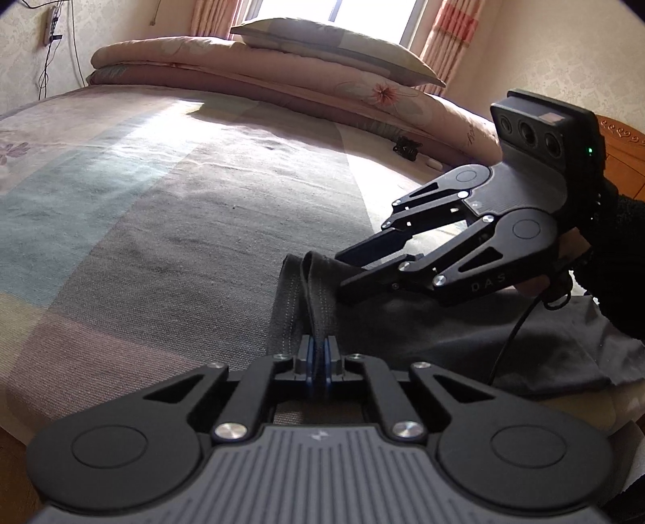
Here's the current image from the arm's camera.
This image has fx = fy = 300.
Q: closer to camera: the spot at pixel (307, 97) or the spot at pixel (236, 190)?
[A] the spot at pixel (307, 97)
[B] the spot at pixel (236, 190)
A: [B]
Q: closer to camera: the spot at pixel (454, 286) or the spot at pixel (182, 76)?
[A] the spot at pixel (182, 76)
[B] the spot at pixel (454, 286)
A: [B]
Q: closer to camera: the spot at pixel (263, 204) or the spot at pixel (422, 487)?
[A] the spot at pixel (422, 487)
[B] the spot at pixel (263, 204)
A: [A]
Q: Distance between the spot at pixel (236, 190) and the spot at pixel (422, 487) please
[A] 31 cm
[B] 18 cm
A: [A]
Q: How far away from the viewer does the spot at pixel (117, 227) sit?
[A] 3 cm
[B] 20 cm
[C] 11 cm
[D] 6 cm
A: [B]
Q: How much distance lies between the spot at pixel (263, 204) and the spot at pixel (117, 227), point to point?
[A] 30 cm
[B] 14 cm
[C] 63 cm
A: [B]
